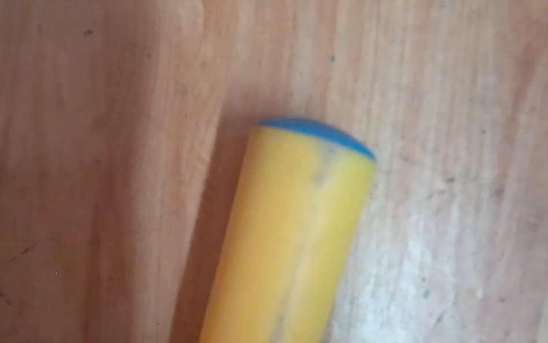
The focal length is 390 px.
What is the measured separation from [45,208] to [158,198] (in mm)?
26

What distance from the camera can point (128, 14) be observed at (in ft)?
0.295

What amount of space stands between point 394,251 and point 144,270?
0.059m

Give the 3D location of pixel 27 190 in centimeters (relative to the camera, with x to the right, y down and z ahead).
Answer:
(-5.7, 0.4, 8.6)

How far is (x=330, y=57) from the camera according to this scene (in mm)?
93

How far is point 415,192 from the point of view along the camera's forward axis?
9.4 centimetres

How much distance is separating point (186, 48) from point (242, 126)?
2.1 centimetres

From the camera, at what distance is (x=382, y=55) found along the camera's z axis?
94 millimetres

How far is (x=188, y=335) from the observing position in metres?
0.087

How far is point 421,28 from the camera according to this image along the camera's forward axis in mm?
95

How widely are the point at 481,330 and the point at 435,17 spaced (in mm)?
69

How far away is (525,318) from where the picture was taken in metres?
0.095

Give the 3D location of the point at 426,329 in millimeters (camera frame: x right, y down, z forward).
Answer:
(36, 36, 92)

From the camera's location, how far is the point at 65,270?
0.282 feet

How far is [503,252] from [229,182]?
6.6 centimetres

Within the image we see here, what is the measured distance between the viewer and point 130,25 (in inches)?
3.54

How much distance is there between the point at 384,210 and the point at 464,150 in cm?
2.2

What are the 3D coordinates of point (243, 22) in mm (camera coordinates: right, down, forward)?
(-7, -31, 92)
